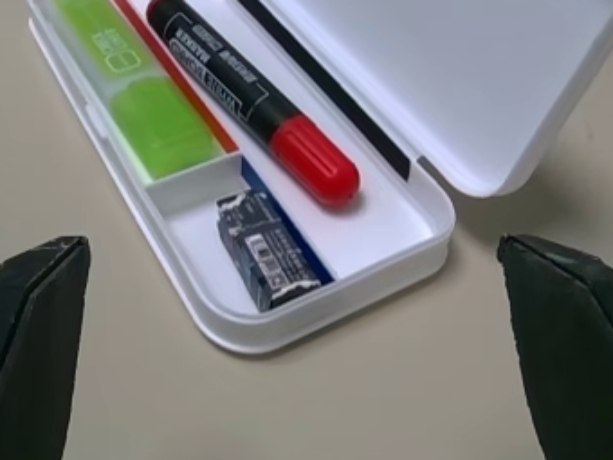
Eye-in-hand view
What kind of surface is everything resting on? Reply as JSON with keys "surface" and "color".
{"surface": "plain smooth flat surface", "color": "beige"}
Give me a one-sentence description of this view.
An open white pencil case holding a whiteboard marker, a lime-green item and a small dark-wrapped block sits on a plain beige surface, with dark gripper fingers at both sides.
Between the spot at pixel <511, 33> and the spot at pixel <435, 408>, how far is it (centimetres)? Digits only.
10.7
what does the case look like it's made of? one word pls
Plastic
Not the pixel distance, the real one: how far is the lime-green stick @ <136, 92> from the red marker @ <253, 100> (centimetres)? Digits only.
4.2
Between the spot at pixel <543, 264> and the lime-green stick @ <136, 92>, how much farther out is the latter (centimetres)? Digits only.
13.9
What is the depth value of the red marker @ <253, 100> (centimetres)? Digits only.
24.6
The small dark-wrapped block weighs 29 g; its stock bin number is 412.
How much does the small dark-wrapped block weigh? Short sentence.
The small dark-wrapped block weighs 29 g.
